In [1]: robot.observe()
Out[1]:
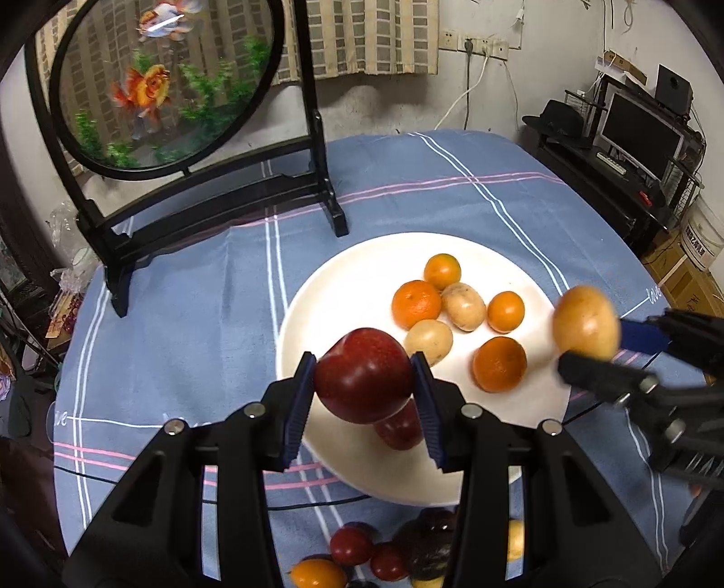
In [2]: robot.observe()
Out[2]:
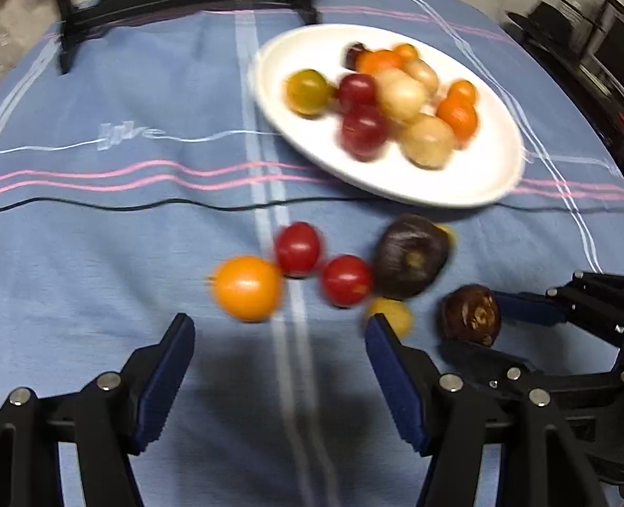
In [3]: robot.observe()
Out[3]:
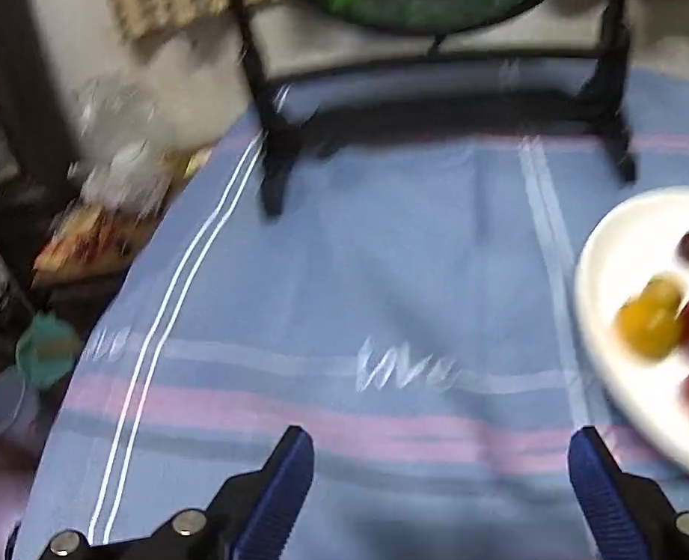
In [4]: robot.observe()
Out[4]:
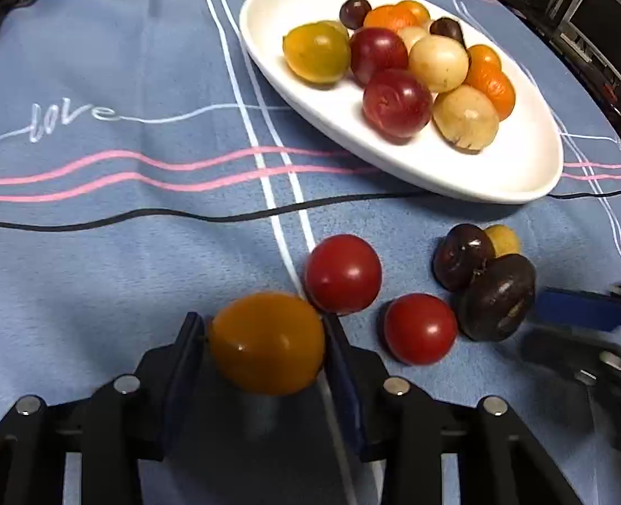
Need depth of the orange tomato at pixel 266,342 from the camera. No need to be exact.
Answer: The camera is 10 cm from the orange tomato at pixel 266,342.
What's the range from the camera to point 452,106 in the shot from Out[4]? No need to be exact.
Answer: 18 cm or so.
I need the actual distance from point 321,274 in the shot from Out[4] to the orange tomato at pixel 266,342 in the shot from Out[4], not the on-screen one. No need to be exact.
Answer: Estimated: 4 cm.
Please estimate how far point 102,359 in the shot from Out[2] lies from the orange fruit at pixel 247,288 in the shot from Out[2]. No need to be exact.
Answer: Roughly 10 cm.
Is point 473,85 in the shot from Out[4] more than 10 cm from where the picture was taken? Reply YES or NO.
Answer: YES
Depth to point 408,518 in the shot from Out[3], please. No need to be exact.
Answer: Estimated at 21 cm.
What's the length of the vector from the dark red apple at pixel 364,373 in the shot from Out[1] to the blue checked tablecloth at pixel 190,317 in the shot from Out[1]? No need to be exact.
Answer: About 26 cm.
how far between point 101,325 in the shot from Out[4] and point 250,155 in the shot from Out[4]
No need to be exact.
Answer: roughly 11 cm
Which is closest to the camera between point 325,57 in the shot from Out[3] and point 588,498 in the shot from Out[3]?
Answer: Point 588,498 in the shot from Out[3], I think.
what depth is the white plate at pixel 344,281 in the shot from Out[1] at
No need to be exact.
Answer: I'd say 27 cm.
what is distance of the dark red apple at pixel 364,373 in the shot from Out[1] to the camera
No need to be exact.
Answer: Depth: 10 cm.
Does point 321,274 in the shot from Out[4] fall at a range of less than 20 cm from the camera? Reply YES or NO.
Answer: YES
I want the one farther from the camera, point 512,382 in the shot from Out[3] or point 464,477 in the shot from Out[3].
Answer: It's point 512,382 in the shot from Out[3].
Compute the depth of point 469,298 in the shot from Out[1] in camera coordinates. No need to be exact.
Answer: Close to 23 cm.
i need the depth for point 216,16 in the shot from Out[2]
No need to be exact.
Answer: Maybe 35 cm.
